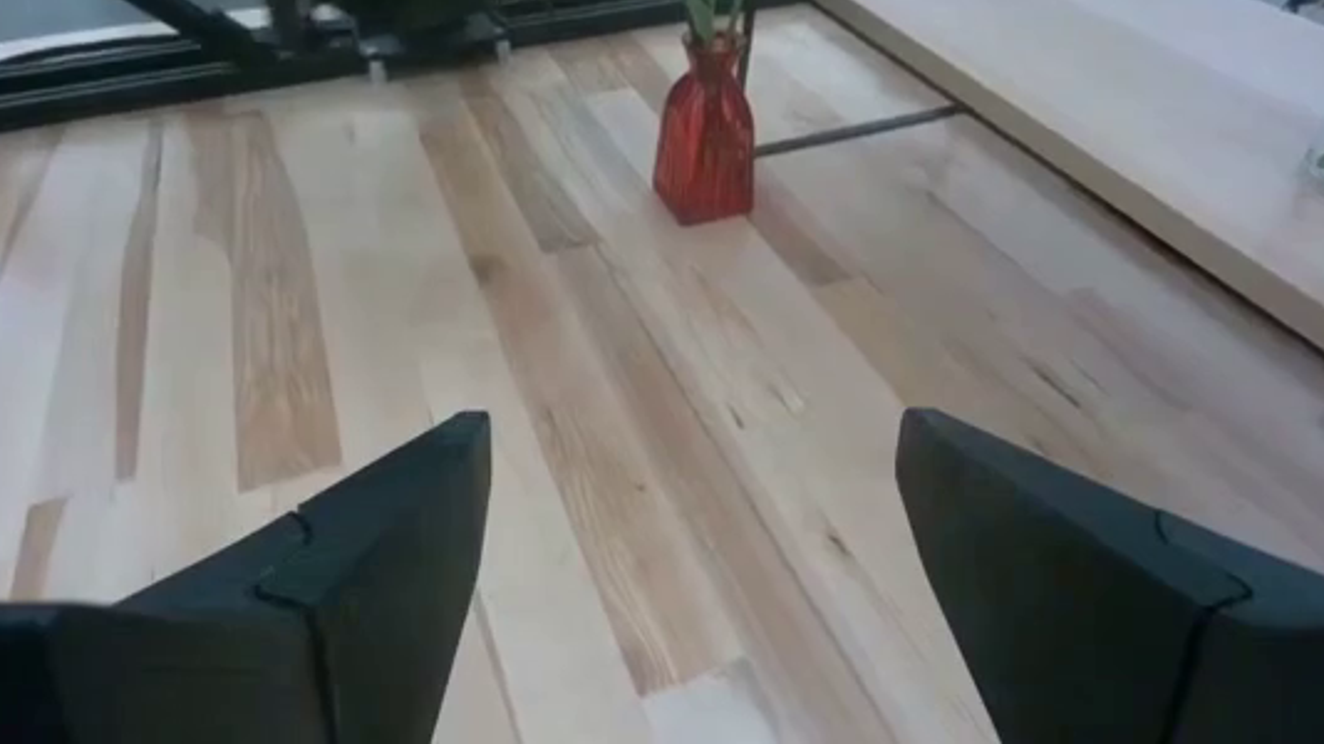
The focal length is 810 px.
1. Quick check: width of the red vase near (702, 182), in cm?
approximately 5.6 centimeters
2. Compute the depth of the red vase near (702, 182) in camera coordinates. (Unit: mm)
approximately 494 millimeters
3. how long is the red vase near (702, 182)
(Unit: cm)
approximately 10.8 centimeters
